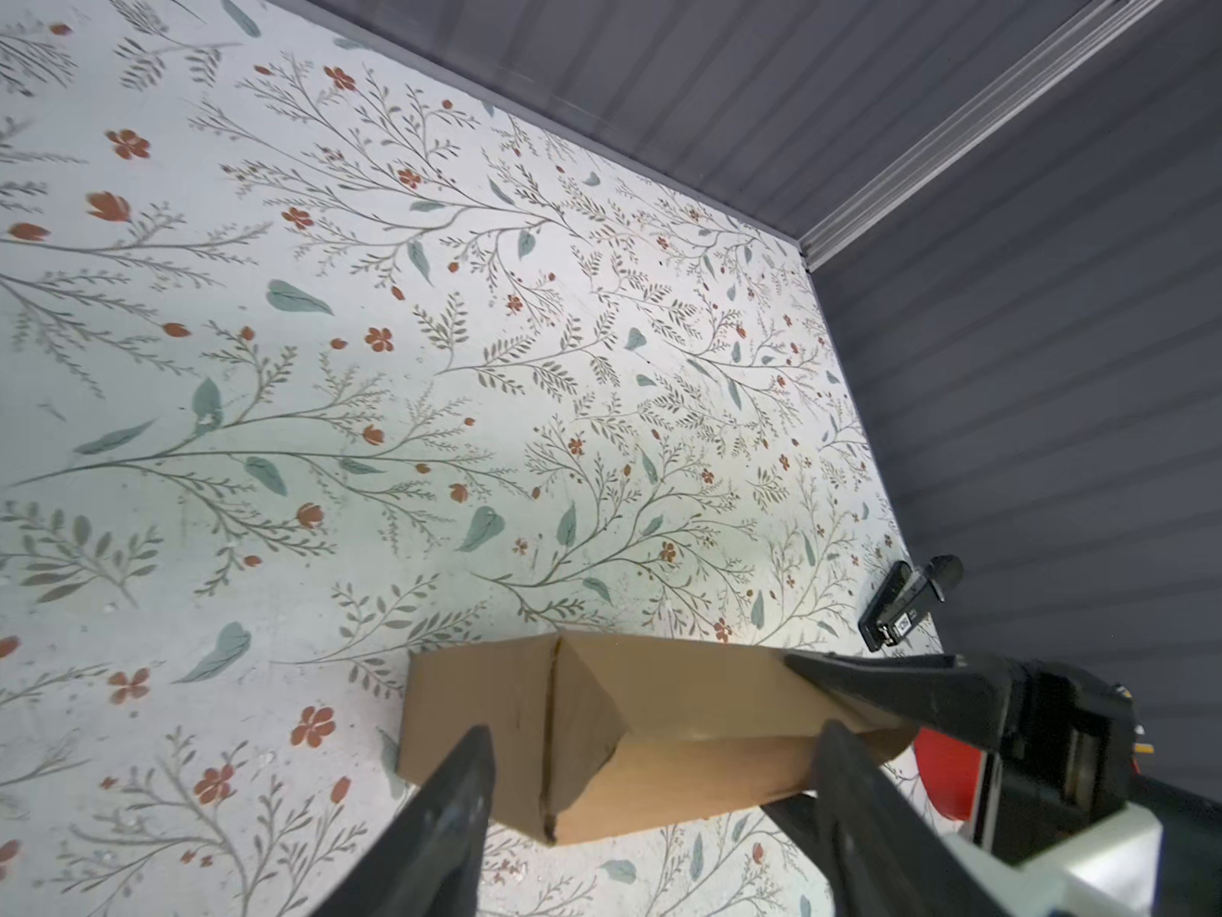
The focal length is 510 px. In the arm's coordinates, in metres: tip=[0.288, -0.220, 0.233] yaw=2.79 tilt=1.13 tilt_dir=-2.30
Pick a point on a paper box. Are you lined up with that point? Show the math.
Paper box: at (640, 730)
Spot straight below the gripper: (370, 769)
Offset right in the image ≈ 0.017 m
Offset up in the image ≈ 0.005 m
Image right, in the arm's axes = (cos(yaw), sin(yaw)) = (cos(2.79), sin(2.79)) = (-0.939, 0.344)
Image up, in the arm's axes = (-sin(yaw), cos(yaw)) = (-0.344, -0.939)
Move = offset right × image right + offset up × image up = 0.017 × (-0.939, 0.344) + 0.005 × (-0.344, -0.939) = (-0.018, 0.001) m
Target = tip + move = (0.288, -0.220) + (-0.018, 0.001) = (0.270, -0.219) m
Distance to move = √((-0.018)² + 0.001²) = 0.018 m
Lined up (within 0.02 m)? 0.018 < 0.02, so yes
